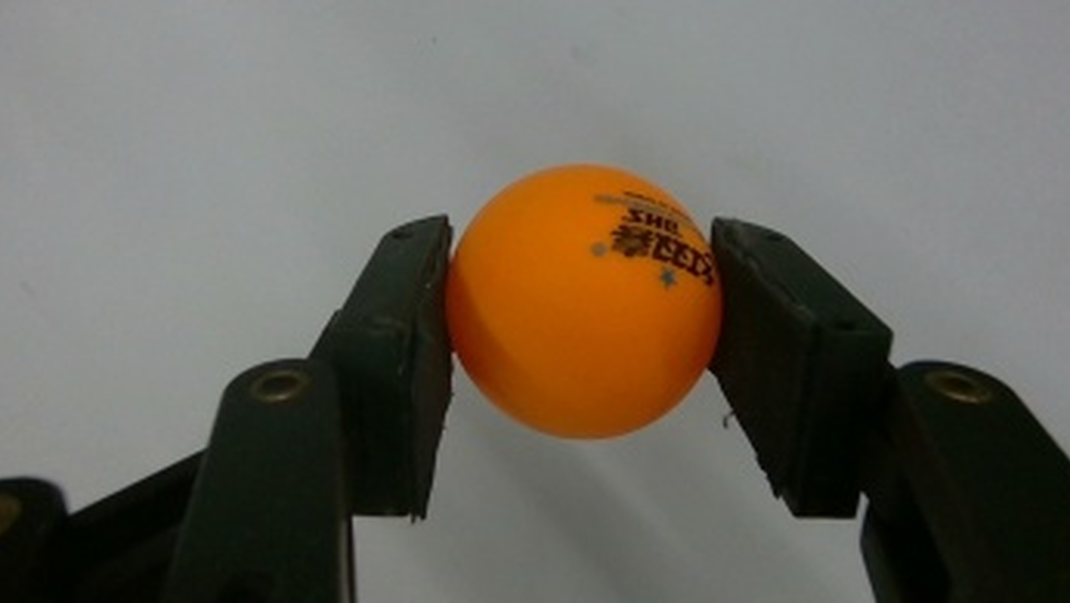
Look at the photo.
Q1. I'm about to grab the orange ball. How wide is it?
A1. Side to side, the width of the orange ball is about 1.2 inches.

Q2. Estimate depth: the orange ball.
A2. The range from the camera to the orange ball is 2.8 inches.

